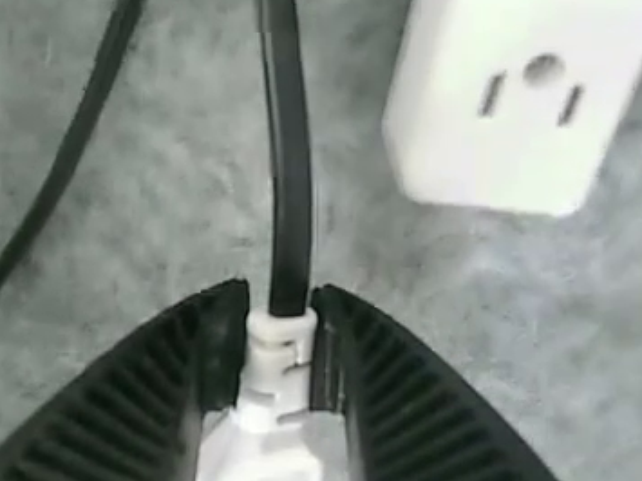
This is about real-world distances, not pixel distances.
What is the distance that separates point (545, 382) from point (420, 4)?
0.09m

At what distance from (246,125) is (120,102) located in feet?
0.07

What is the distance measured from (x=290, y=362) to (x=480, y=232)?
0.154 ft

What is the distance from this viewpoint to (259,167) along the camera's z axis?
14.4 cm

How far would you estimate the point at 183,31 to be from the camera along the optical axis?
13.2 centimetres

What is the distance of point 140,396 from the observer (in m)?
0.10

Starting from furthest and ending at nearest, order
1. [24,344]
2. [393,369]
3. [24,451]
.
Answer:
[24,344] → [393,369] → [24,451]

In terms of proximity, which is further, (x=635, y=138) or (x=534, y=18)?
(x=635, y=138)

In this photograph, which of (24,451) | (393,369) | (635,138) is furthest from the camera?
(635,138)

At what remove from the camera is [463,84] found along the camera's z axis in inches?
4.48

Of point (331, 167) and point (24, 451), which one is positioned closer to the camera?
point (24, 451)

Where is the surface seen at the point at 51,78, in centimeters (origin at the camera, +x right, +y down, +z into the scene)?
(-4.5, -2.7, 13.6)

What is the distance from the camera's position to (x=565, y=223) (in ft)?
0.49

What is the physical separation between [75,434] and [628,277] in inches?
4.17

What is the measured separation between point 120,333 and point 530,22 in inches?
3.94

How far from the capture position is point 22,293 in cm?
15.9

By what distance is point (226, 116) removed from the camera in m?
0.14

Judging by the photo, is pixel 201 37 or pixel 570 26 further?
pixel 201 37

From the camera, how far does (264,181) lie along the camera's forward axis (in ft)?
0.48

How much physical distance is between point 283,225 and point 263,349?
19mm

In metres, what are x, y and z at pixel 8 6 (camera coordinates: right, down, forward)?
(-0.050, -0.038, 0.130)

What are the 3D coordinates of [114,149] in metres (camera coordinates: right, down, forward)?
(-0.036, -0.016, 0.143)

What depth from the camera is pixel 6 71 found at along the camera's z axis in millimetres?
136
